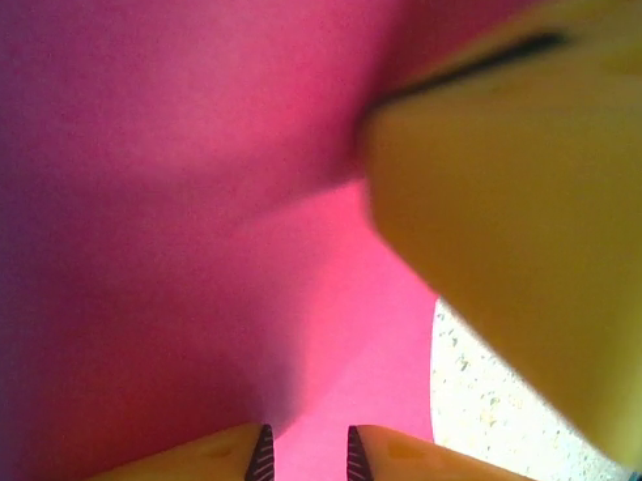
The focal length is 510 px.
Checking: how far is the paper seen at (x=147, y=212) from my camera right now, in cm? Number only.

7.2

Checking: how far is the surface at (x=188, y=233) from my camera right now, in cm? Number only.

7.7

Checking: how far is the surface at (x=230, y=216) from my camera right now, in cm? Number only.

8.1

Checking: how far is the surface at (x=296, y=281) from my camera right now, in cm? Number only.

9.3

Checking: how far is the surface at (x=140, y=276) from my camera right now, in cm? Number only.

7.3

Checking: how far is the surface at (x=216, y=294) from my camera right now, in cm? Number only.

8.3

